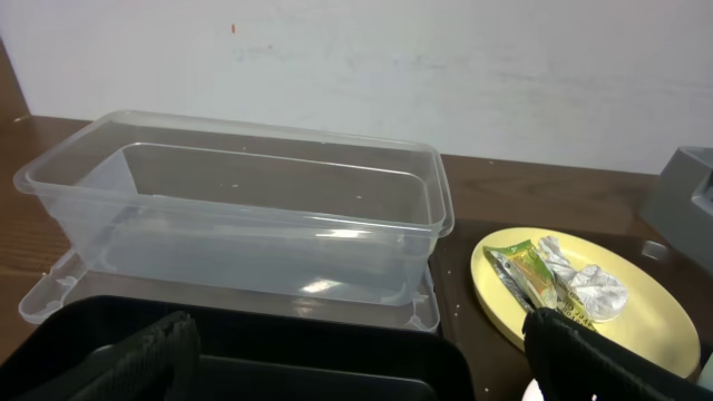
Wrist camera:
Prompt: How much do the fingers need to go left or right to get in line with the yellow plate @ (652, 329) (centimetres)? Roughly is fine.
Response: Right by 26 centimetres

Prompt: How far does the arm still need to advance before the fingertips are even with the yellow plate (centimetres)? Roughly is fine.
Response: 16 centimetres

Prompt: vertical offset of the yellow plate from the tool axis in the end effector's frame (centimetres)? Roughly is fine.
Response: Down by 17 centimetres

